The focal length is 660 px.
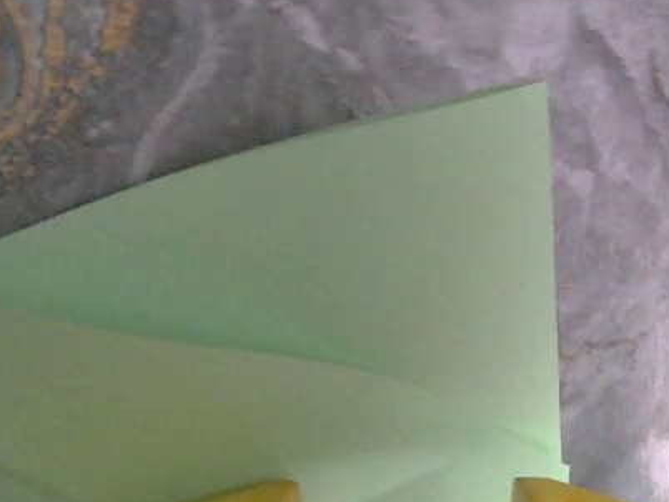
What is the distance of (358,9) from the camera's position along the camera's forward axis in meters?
0.09

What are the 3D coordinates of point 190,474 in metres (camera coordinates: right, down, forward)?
(-0.018, 0.028, 0.082)

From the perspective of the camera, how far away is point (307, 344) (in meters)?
0.09

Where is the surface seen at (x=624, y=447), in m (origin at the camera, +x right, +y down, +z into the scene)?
(0.108, 0.073, 0.231)

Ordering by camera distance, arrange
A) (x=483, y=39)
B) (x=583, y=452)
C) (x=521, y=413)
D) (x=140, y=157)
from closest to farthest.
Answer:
(x=140, y=157)
(x=483, y=39)
(x=521, y=413)
(x=583, y=452)

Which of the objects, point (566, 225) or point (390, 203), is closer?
point (390, 203)

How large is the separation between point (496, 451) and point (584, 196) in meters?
0.07

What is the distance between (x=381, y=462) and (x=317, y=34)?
2.57 inches

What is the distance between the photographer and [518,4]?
0.11 meters

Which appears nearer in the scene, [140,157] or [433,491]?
[140,157]

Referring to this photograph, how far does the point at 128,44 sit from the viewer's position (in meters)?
0.07

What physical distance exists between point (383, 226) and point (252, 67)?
0.03 m

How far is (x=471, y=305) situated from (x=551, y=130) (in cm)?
4.6

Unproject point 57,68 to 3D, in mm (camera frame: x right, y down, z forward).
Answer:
(-26, -17, 65)

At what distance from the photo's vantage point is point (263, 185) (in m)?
0.08

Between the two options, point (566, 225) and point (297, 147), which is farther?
point (566, 225)

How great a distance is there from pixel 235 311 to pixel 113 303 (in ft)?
0.05

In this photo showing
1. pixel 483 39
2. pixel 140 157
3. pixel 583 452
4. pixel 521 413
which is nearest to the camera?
pixel 140 157

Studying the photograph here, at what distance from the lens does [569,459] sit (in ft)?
0.63

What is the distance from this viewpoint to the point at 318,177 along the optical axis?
0.277 feet

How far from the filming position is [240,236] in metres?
0.08

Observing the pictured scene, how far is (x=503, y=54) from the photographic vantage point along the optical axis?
0.11 metres

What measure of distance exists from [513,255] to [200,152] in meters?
0.06
